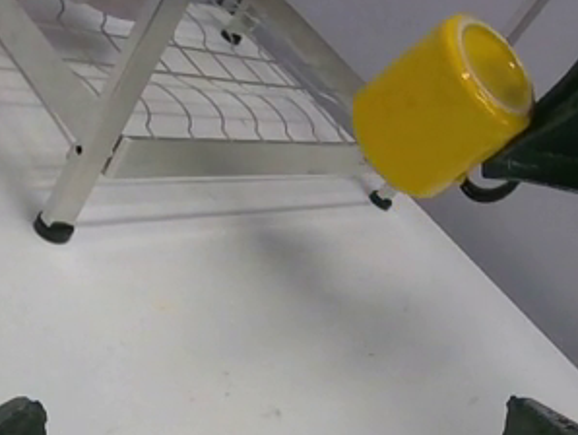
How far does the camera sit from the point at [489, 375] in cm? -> 63.6 cm.
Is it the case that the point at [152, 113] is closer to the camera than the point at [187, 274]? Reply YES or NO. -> NO.
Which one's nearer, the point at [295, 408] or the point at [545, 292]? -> The point at [295, 408].
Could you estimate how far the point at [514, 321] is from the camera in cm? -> 74.3 cm.
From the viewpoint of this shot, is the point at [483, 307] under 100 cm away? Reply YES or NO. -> YES.
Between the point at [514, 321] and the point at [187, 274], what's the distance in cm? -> 37.7 cm.
